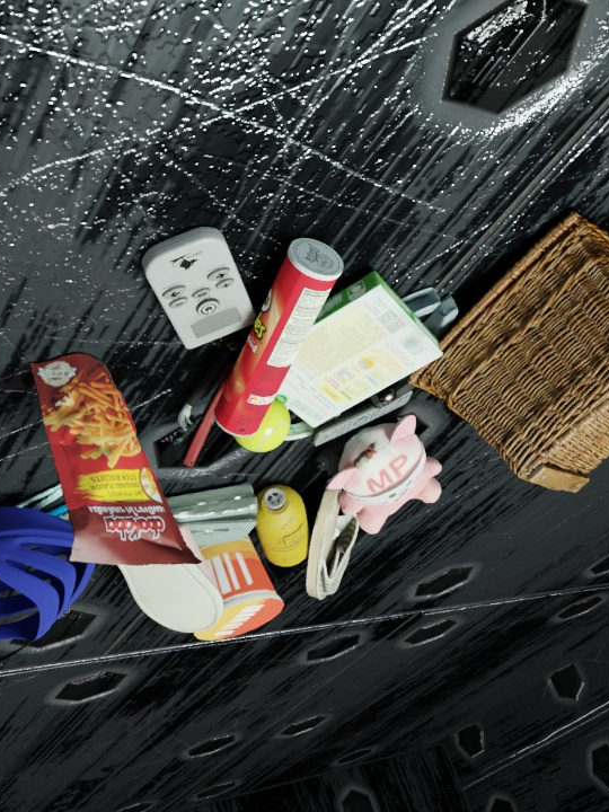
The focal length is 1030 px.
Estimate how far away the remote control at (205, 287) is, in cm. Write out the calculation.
Edges: (177, 234), (219, 339)
Real span parallel to the image plane ≈ 10.1 cm
Span in the image = sqrt((219 - 177)^2 + (339 - 234)^2) = 113 px
Distance from the camera = focal length * real span / span in the image = 1030 * 10.1 / 113 = 92.1 cm
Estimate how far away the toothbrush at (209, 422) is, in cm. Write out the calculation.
Edges: (232, 365), (186, 467)
Real span parallel to the image plane ≈ 12.2 cm
Span in the image = sqrt((232 - 186)^2 + (467 - 365)^2) = 112 px
Distance from the camera = focal length * real span / span in the image = 1030 * 12.2 / 112 = 112.2 cm
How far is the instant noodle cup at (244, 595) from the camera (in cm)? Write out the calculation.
Edges: (238, 539), (238, 636)
Real span parallel to the image plane ≈ 13.2 cm
Span in the image = 636 - 539 = 97 px
Distance from the camera = focal length * real span / span in the image = 1030 * 13.2 / 97 = 140.2 cm
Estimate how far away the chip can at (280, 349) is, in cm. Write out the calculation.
Edges: (324, 243), (224, 431)
Real span parallel to the image plane ≈ 20.2 cm
Span in the image = sqrt((324 - 224)^2 + (431 - 243)^2) = 213 px
Distance from the camera = focal length * real span / span in the image = 1030 * 20.2 / 213 = 97.7 cm
